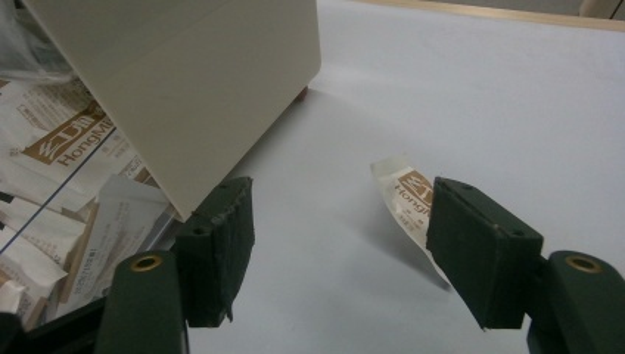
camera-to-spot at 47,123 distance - 17 cm
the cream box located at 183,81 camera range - 14 cm
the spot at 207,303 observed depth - 7 cm
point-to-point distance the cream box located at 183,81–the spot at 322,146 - 10 cm
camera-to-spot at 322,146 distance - 22 cm
